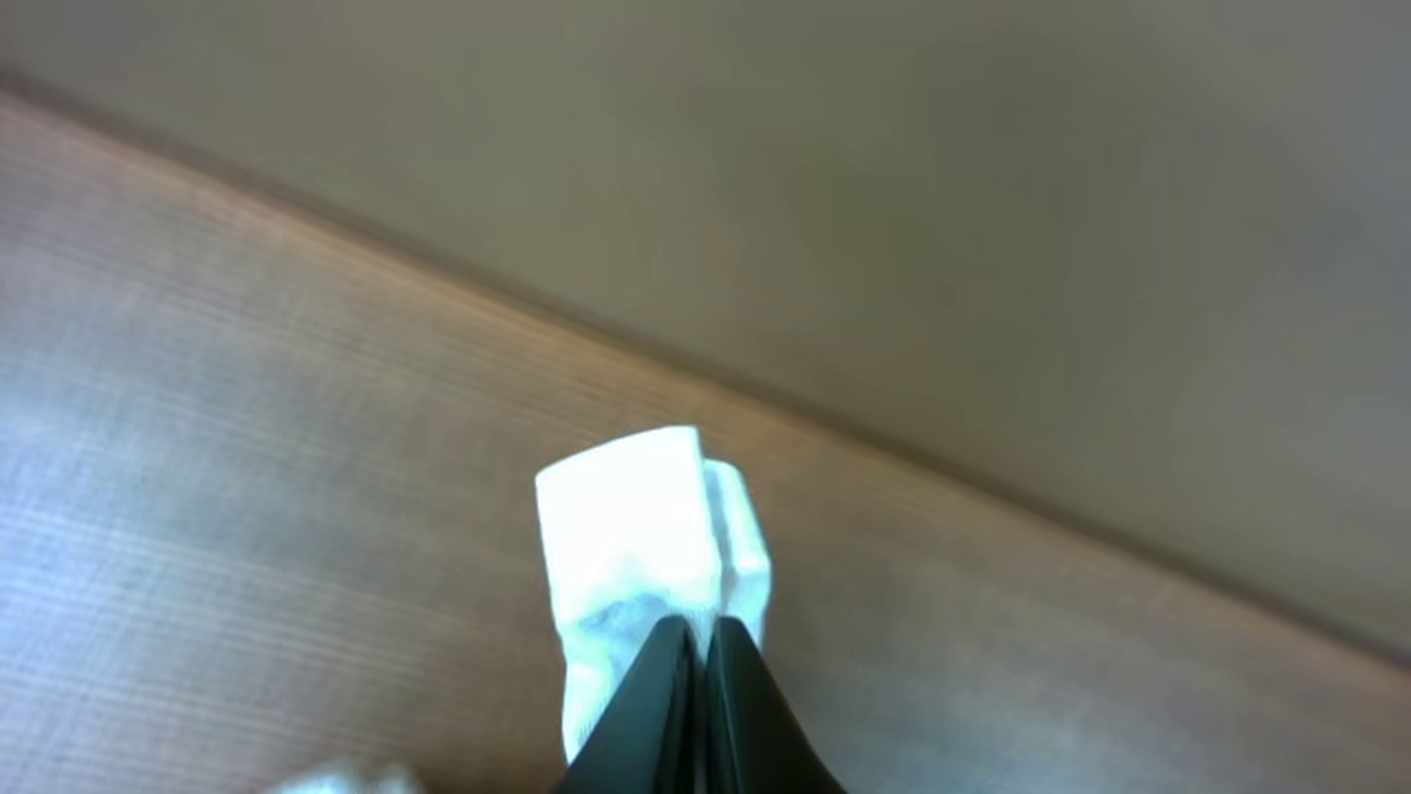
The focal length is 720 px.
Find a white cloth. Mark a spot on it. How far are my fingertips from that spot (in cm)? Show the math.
Where the fingertips would meet: at (700, 651), depth ~ 9.5 cm
White cloth: at (649, 528), depth ~ 10.3 cm
Forward = object depth - fingertip depth = 10.3 - 9.5 = 0.8 cm
Right of the fingertips ~ -0.7 cm
Down from the fingertips ~ -1.5 cm
Distance = sqrt(forward**2 + right**2 + down**2) = sqrt(0.8**2 + (-0.7)**2 + (-1.5)**2) = 1.8 cm
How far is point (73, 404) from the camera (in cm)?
19.5
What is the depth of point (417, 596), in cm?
20.7
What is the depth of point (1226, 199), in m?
0.12
